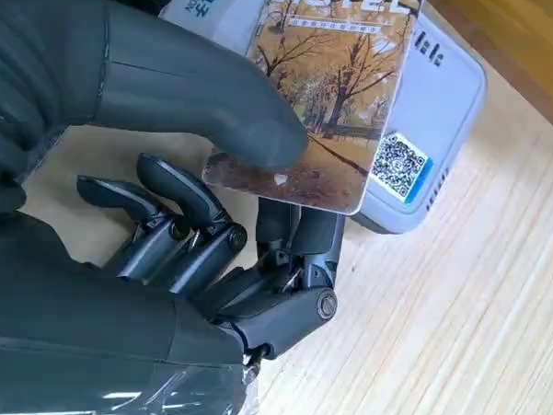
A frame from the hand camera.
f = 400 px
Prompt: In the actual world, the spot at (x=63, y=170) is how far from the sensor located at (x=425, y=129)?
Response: 0.156 meters

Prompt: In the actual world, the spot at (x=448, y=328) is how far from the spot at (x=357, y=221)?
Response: 0.087 meters

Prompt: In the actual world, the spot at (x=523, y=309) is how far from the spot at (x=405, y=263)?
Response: 0.091 meters

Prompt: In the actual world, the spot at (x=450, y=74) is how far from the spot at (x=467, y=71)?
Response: 0.010 meters

